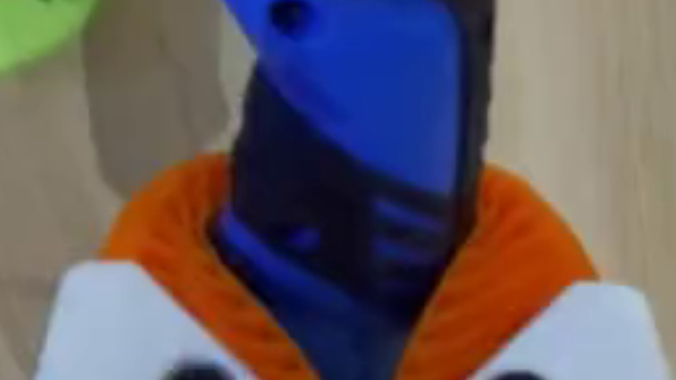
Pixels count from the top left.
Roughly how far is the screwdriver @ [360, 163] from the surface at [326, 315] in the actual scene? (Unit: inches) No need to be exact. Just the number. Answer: 1
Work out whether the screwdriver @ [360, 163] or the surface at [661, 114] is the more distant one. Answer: surface at [661, 114]
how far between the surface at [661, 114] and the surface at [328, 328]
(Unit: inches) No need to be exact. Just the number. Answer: 12
